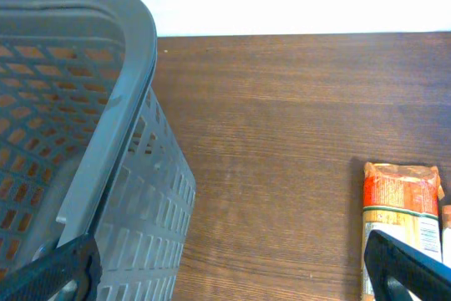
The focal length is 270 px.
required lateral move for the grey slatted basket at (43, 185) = left
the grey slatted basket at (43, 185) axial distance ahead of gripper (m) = 0.27
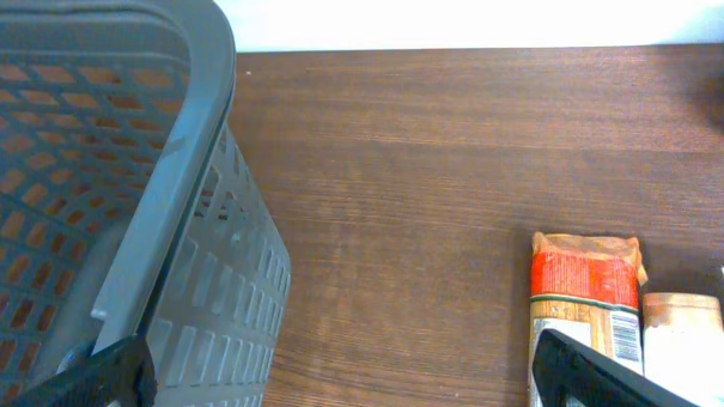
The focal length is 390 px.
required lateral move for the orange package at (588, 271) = right
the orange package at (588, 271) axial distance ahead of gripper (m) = 0.21
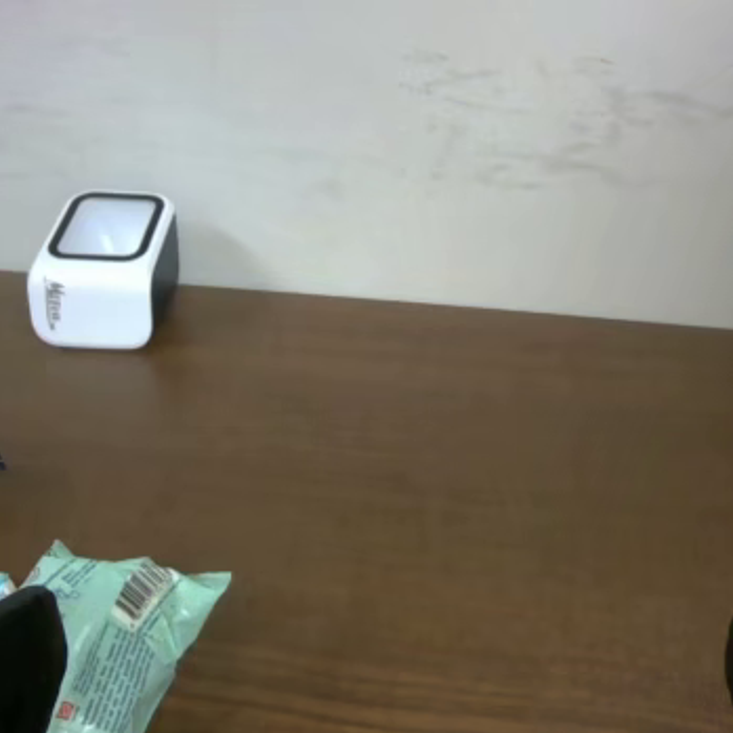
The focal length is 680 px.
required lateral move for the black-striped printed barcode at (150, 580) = left
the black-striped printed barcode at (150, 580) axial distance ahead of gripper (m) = 0.14
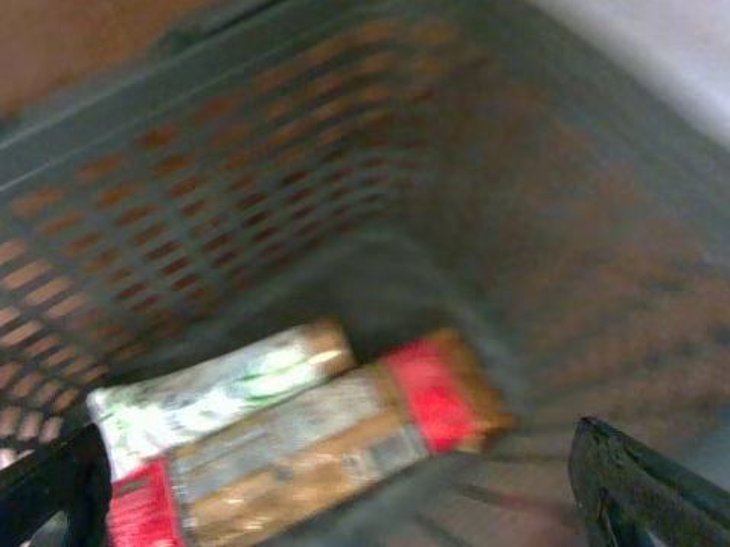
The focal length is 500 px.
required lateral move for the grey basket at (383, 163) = right
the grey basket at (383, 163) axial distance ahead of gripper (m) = 0.34
